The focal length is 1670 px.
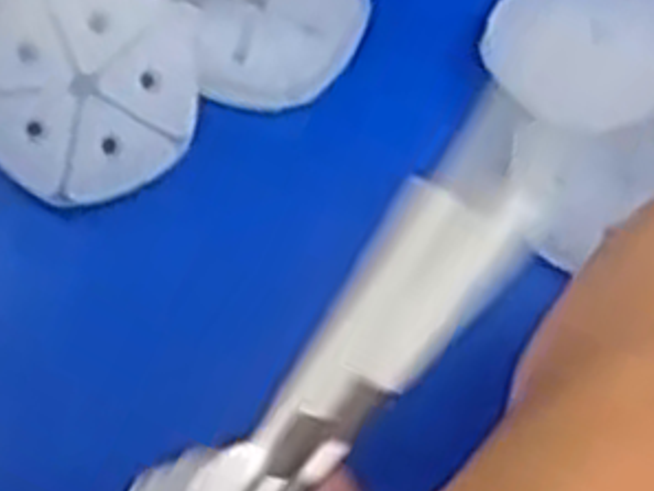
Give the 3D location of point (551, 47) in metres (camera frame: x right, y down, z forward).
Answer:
(0.039, -0.035, 0.293)

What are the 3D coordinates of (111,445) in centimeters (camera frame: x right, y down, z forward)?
(-3.6, 3.4, 28.0)

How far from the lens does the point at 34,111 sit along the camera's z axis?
280mm

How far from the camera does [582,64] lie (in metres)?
0.29

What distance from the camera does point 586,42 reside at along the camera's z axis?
29.2 cm

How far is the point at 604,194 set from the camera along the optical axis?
0.963ft

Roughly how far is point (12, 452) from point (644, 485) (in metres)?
0.14

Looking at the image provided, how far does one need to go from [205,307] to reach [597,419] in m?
0.13

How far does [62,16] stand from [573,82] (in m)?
0.09

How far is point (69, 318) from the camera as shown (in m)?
0.29

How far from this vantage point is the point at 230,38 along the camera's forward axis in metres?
0.29

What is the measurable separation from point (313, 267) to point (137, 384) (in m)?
0.04

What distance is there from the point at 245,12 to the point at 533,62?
0.169ft

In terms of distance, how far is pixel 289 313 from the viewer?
292mm

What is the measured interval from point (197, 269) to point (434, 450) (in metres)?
0.05

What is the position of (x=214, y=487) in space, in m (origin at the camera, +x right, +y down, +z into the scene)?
(-0.011, 0.023, 0.160)

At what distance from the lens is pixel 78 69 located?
0.919 ft

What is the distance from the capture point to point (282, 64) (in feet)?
0.96
